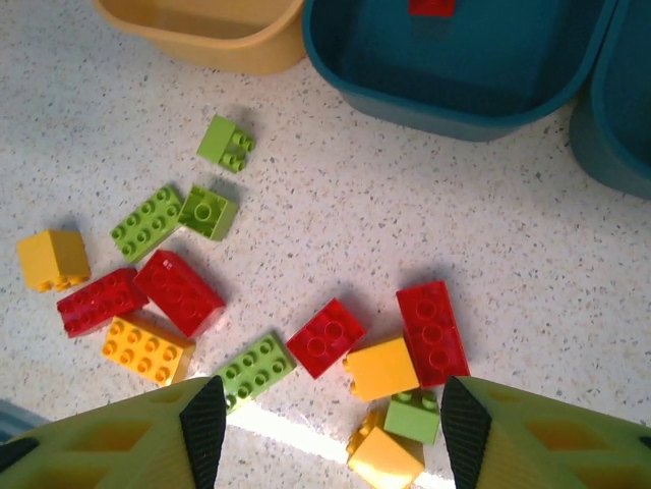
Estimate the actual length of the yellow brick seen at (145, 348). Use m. It's 0.065 m long.
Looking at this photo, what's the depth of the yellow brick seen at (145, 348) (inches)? About 11.5 in from the camera.
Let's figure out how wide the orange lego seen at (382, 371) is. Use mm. Looks like 38 mm.
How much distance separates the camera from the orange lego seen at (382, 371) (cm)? Estimated at 24.9 cm.
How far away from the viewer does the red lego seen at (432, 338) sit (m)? It's 0.253 m away.
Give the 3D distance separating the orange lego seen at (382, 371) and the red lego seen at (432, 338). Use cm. My estimate is 3.8 cm.
